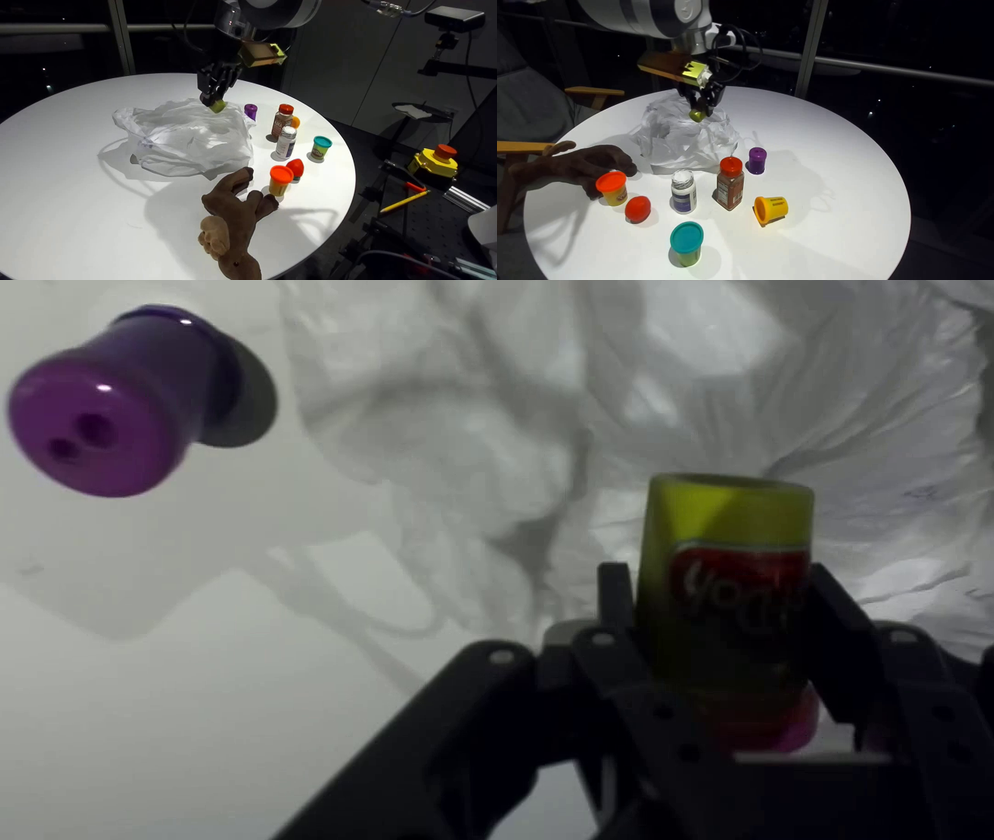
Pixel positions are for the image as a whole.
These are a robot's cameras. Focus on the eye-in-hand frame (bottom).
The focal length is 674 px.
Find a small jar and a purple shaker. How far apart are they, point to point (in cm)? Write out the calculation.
Small jar: at (726, 590), depth ≈ 14.9 cm
Purple shaker: at (132, 395), depth ≈ 19.5 cm
Difference across the image ≈ 17.0 cm
Depth difference = 19.5 - 14.9 = 4.6 cm
Total distance = √(difference across the image² + depth difference²) = √(17.0² + 4.6²) = 17.6 cm
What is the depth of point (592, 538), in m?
0.297
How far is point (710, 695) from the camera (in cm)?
14.9
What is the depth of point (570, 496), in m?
0.286
